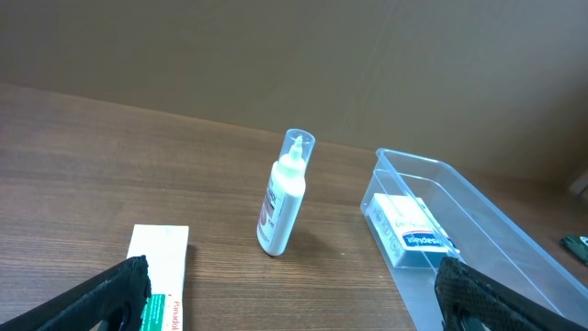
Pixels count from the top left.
Operator: Which way, right or left, should you tell someone standing in front of the camera and facing it to turn so the container near (499, 251) is straight ahead?
Robot: Left
Operator: If this photo were rotated 180 degrees, would the container near (499, 251) end up right of centre?
Robot: No
